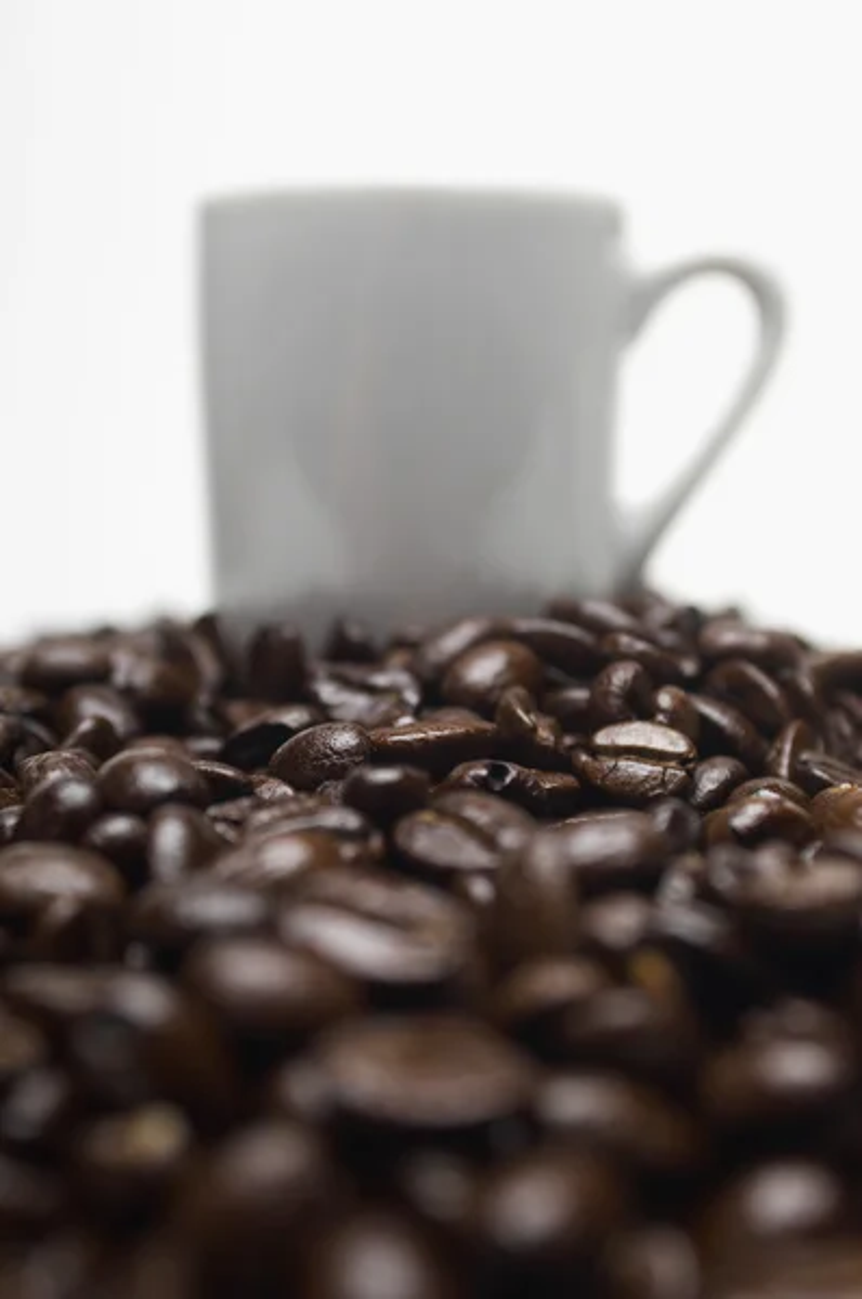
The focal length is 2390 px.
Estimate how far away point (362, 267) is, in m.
0.322
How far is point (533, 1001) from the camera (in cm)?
21.3
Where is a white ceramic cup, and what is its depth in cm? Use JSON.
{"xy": [432, 401], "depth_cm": 32.5}
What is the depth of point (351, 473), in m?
0.326
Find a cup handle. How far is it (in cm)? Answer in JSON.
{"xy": [737, 410], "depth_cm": 34.5}
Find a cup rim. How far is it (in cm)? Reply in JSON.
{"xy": [419, 195], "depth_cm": 32.2}
